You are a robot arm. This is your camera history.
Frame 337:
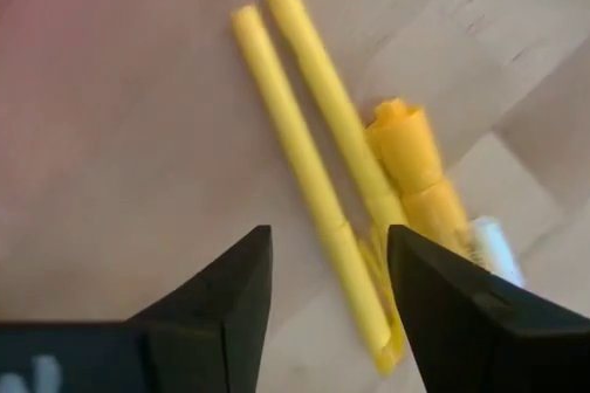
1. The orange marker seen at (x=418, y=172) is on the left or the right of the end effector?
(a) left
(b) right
(b)
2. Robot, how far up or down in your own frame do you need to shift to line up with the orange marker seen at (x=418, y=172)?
up by 1.7 cm
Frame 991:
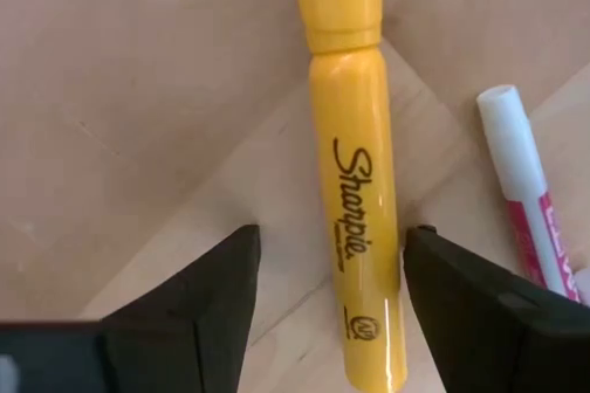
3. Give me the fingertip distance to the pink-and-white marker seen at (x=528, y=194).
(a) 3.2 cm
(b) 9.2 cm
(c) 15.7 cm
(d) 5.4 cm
(d)
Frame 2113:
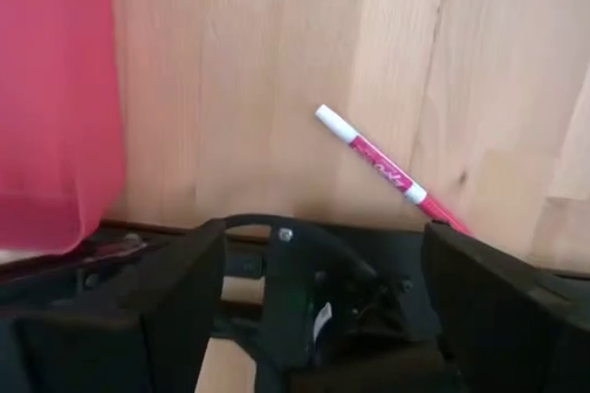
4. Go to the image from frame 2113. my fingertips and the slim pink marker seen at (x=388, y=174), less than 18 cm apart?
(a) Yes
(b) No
(a)
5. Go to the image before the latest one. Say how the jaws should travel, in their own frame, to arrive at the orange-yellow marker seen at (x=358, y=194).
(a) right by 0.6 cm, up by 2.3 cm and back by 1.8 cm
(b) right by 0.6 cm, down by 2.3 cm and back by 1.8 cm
(a)
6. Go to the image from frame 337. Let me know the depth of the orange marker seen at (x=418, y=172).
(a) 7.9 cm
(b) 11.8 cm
(b)
